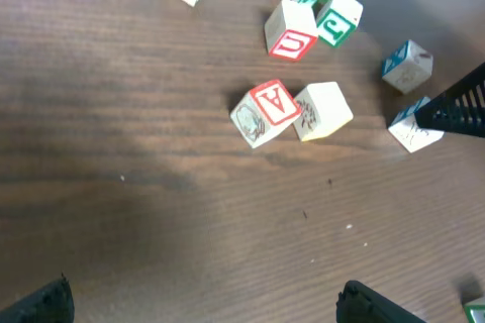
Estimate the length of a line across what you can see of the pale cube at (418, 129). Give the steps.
Real span ≈ 3.9 cm
Opposite edges: (405, 109), (428, 144)
Span in pixels = √((428 - 405)² + (144 - 109)²) = 42 px
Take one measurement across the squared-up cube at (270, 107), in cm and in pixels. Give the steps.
Real span ≈ 4.1 cm
Opposite edges: (240, 130), (289, 94)
Span in pixels = √((289 - 240)² + (130 - 94)²) = 61 px
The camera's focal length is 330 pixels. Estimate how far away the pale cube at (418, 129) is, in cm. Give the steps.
Depth = focal length · real span / span in pixels = 330 · 3.9 / 42 = 30.6 cm
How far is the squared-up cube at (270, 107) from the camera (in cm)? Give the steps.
Depth = focal length · real span / span in pixels = 330 · 4.1 / 61 = 22.2 cm
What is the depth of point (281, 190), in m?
0.230
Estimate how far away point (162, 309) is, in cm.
17.6
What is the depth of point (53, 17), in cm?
21.3
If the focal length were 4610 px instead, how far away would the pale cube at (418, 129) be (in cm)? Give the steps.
Depth = focal length · real span / span in pixels = 4610 · 3.9 / 42 = 428.1 cm
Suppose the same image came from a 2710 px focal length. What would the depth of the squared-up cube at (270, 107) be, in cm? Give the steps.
Depth = focal length · real span / span in pixels = 2710 · 4.1 / 61 = 182.1 cm
